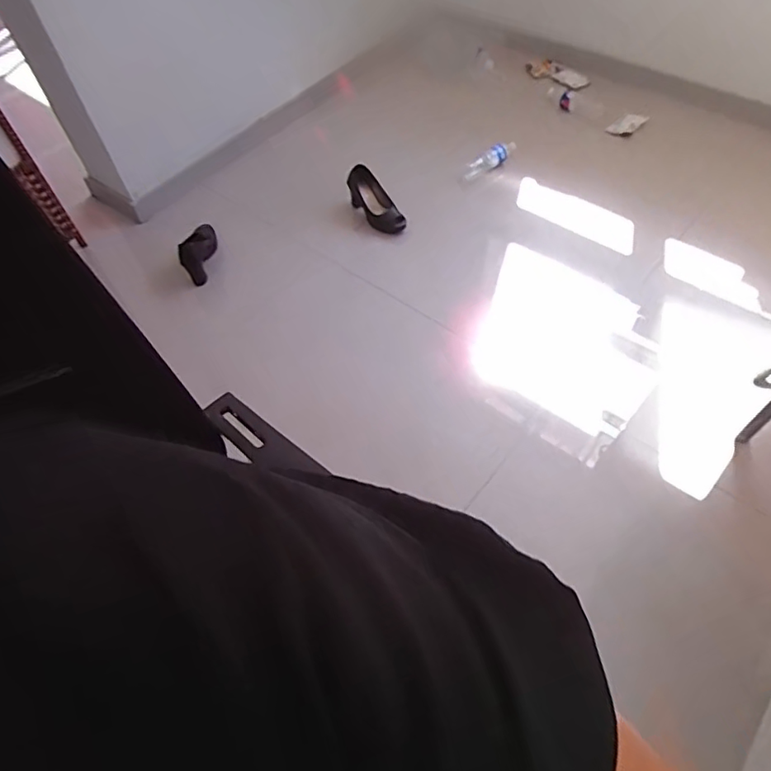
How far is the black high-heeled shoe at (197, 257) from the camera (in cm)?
173.0
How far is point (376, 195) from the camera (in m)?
1.676
